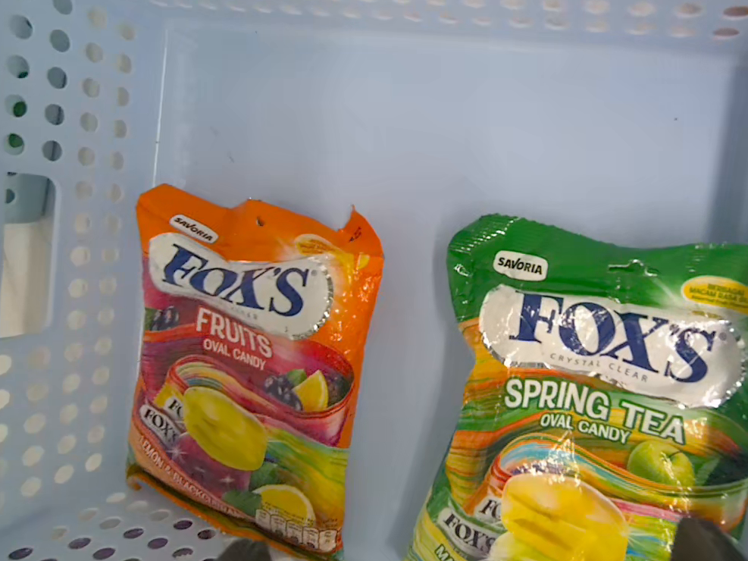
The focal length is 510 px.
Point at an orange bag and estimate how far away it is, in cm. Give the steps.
Location: (261, 286)
Edge pixels: (221, 526), (264, 203)
Size in the image = sqrt((264 - 221)^2 + (526 - 203)^2) = 326 px
Real size ≈ 14.4 cm
Distance = focal length * real size / size in the image = 510 * 14.4 / 326 = 22.5 cm
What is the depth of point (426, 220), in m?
0.23
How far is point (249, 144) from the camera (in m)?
0.25
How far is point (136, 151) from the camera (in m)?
0.25
